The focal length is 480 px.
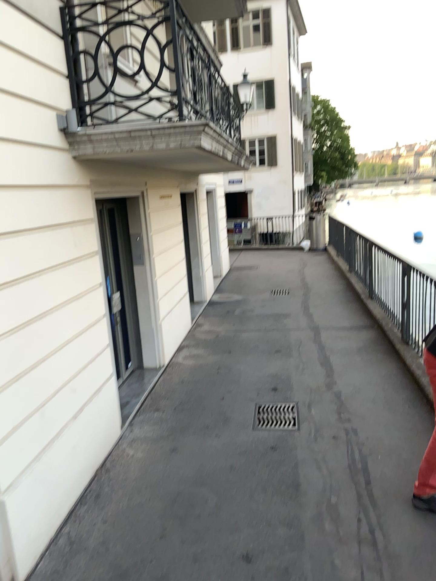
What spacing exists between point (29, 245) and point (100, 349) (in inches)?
53.3

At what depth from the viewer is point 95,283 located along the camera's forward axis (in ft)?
13.3

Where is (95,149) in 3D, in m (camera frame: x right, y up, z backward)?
(-0.93, 1.04, -3.64)

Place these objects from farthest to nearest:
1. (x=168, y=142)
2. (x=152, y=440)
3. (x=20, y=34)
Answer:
(x=152, y=440) > (x=168, y=142) > (x=20, y=34)

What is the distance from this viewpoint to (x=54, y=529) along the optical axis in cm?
312

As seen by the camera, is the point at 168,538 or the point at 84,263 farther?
the point at 84,263

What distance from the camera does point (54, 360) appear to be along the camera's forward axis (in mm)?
3275

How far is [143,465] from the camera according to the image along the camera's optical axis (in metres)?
3.86

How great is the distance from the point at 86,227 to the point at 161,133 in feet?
3.19

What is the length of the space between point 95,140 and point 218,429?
2.65m

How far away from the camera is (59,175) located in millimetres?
3455

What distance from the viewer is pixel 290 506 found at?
325cm

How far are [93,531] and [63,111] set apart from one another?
2.93 m

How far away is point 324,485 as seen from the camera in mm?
3438

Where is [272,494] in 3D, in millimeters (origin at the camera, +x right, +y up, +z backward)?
(374, -1437, -3377)

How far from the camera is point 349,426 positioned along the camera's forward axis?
4.24 meters

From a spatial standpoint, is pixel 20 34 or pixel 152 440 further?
pixel 152 440

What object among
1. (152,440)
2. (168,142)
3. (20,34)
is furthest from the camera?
(152,440)

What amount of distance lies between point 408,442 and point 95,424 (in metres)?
2.55

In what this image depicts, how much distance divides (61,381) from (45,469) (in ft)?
1.91

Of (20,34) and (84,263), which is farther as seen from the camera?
(84,263)

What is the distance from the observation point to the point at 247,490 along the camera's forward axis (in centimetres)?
345

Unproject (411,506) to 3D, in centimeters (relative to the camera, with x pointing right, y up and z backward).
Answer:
(125, -141, -314)
